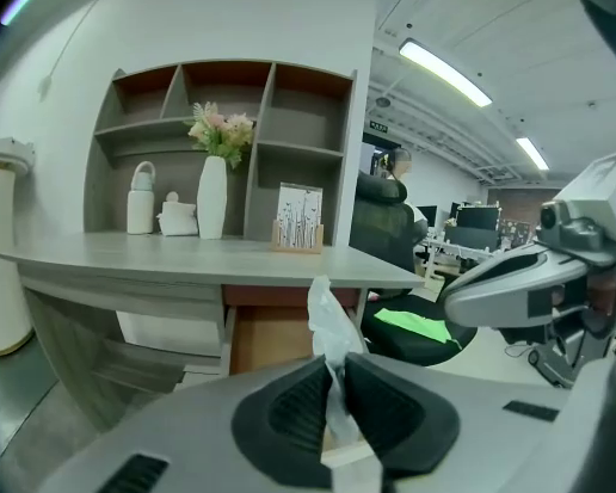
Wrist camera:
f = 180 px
camera distance difference the spot at pixel (353, 164) vs the spot at pixel (321, 258) (centimetres)	29.2
the spot at pixel (207, 140) distance to camera (centimetres)	38.5
spatial distance the spot at pixel (353, 164) to the spot at pixel (407, 371) (centimetres)	67.5
closer one (the spot at pixel (410, 189), the spot at pixel (407, 371))	spot at pixel (407, 371)
the spot at pixel (464, 246) vs the spot at pixel (443, 136) nearer	spot at pixel (464, 246)
